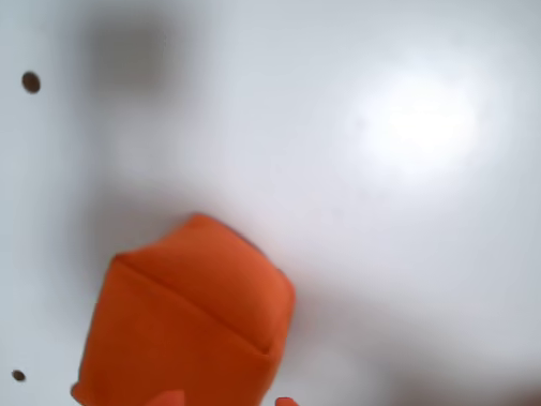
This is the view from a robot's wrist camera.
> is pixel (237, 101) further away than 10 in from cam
Nope
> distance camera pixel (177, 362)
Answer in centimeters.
Depth: 11.4 cm.
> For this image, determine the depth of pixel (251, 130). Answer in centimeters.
About 15.7 cm from the camera.
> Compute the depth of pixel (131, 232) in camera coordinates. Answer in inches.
That's 6.9 in.
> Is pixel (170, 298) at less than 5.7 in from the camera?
Yep
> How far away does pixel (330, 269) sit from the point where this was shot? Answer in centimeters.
Estimated at 17.9 cm.
